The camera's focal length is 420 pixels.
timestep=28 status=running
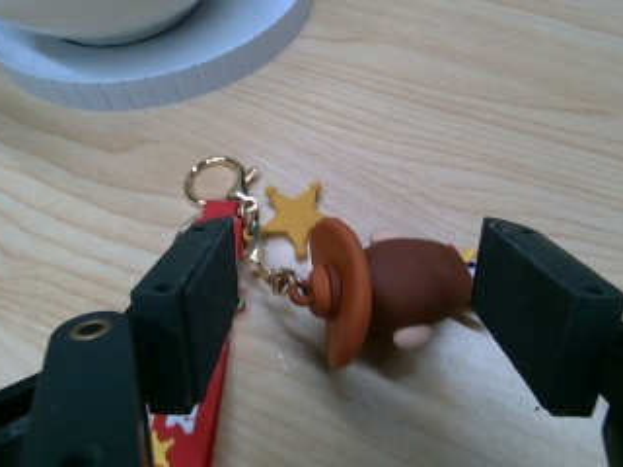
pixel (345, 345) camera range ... 4.0in
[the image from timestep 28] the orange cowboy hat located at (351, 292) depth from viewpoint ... 4.0in
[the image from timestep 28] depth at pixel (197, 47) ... 7.1in
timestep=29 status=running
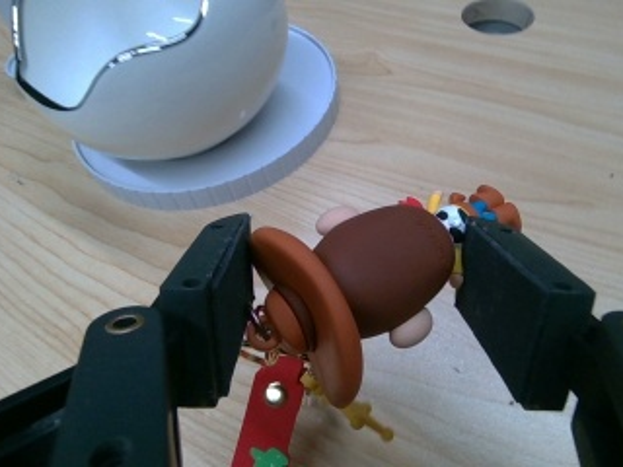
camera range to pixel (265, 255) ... 3.6in
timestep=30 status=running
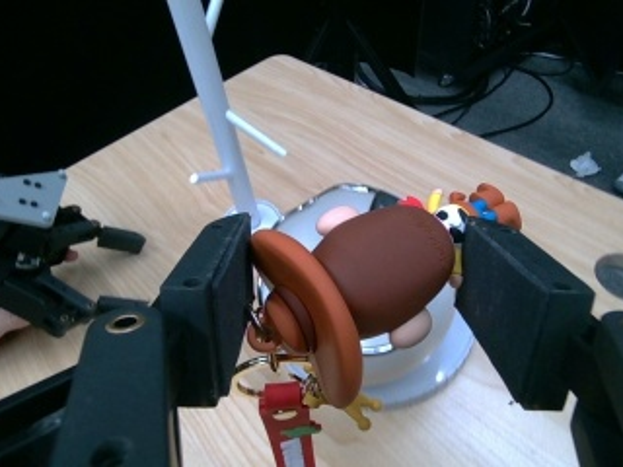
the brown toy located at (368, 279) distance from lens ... 3.4in
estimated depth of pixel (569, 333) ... 2.8in
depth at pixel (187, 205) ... 18.1in
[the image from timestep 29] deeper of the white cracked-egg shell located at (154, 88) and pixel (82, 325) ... pixel (82, 325)
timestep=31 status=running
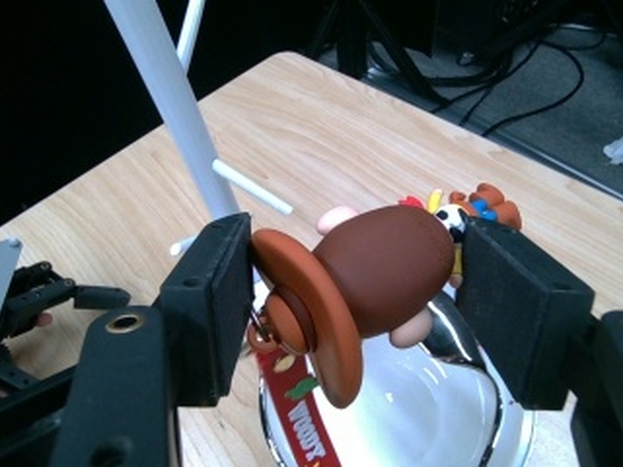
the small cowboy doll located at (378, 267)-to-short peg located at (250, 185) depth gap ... 6.5in
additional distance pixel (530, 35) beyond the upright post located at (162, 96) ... 52.2in
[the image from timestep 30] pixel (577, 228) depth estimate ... 14.9in
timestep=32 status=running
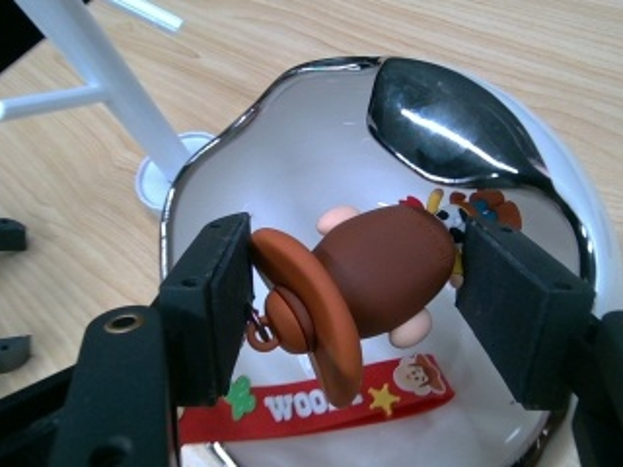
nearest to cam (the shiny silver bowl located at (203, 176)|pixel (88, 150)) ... the shiny silver bowl located at (203, 176)
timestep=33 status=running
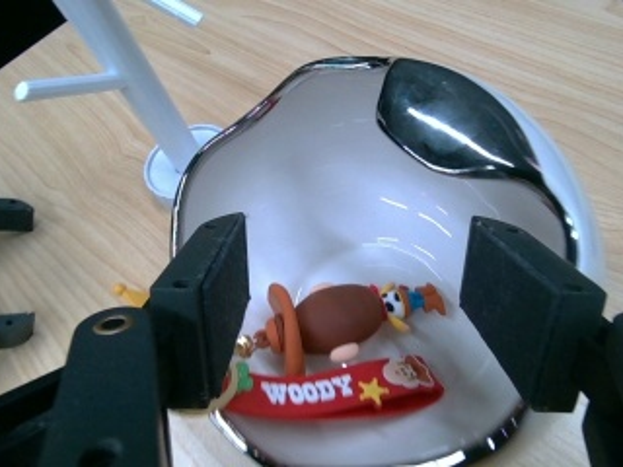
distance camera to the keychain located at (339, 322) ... 6.1in
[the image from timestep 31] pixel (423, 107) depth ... 53.4in
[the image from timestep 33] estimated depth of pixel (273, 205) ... 6.8in
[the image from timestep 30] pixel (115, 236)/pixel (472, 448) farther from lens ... pixel (115, 236)
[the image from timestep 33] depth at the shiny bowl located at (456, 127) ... 3.8in
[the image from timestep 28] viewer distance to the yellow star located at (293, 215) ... 5.9in
